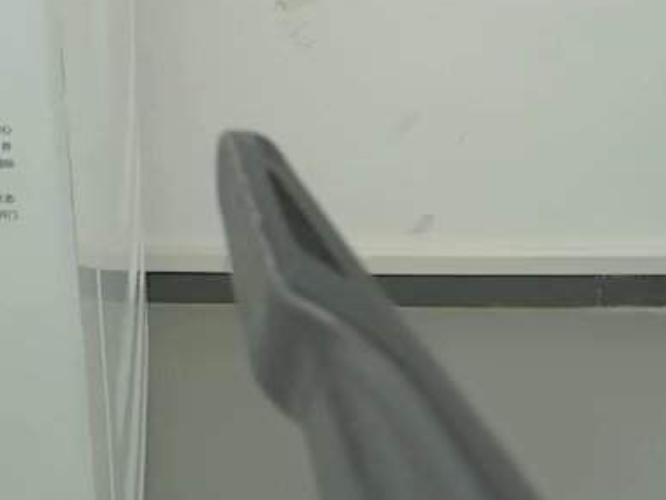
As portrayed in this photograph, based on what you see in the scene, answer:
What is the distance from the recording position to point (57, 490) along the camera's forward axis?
1.214 feet

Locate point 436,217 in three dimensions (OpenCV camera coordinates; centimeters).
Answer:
(10.8, -4.0, 104.6)

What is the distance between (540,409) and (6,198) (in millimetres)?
764

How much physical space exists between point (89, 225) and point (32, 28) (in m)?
0.093

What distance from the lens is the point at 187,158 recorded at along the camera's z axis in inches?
38.19

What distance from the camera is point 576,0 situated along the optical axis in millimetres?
937

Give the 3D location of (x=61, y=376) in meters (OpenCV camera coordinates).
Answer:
(-0.104, 0.052, 0.337)

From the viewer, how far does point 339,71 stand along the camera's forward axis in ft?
3.094

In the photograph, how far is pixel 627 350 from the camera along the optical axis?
106.5cm

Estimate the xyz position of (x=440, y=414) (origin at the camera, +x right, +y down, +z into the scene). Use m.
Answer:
(0.008, 0.014, 0.082)

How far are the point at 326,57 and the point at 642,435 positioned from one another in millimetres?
459

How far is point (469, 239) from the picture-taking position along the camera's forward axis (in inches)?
41.89

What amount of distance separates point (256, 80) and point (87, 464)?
63.2 cm

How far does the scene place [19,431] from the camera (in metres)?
0.350

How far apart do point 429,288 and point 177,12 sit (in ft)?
1.422

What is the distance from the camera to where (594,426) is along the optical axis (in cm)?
96.2

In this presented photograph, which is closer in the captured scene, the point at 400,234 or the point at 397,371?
the point at 397,371

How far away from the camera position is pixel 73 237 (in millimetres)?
308

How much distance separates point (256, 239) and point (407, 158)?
0.915 metres
